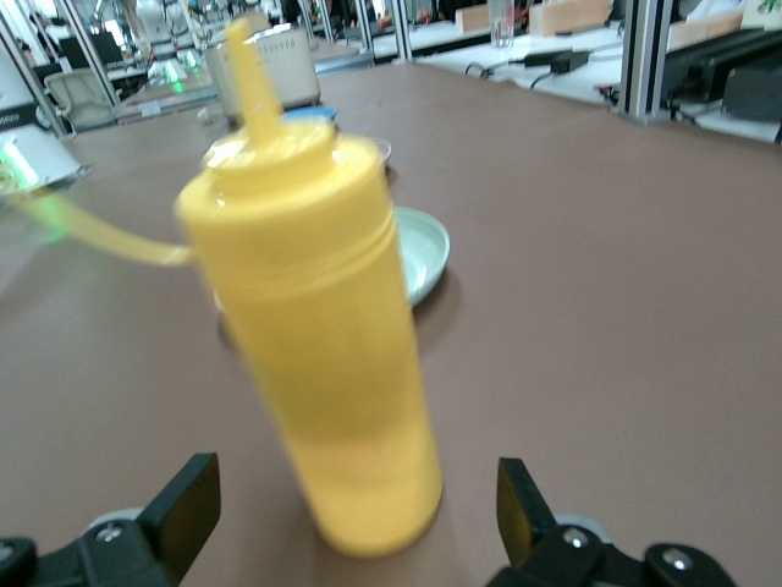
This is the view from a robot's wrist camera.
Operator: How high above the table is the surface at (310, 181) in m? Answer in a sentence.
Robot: It's 0.167 m up.
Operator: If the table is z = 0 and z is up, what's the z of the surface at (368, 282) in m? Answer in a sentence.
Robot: It's 0.135 m up.
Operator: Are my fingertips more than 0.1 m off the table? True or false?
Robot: False.
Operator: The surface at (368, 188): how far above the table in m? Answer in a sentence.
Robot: It's 0.160 m up.
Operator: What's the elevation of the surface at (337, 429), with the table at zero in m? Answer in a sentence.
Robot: It's 0.084 m up.
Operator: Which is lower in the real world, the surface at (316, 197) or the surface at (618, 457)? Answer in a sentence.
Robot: It's the surface at (618, 457).
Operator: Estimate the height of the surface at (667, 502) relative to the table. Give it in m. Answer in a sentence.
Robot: Its height is 0.000 m.
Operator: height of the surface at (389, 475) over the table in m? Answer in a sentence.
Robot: Its height is 0.050 m.
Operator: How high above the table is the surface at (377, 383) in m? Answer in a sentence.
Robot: Its height is 0.098 m.
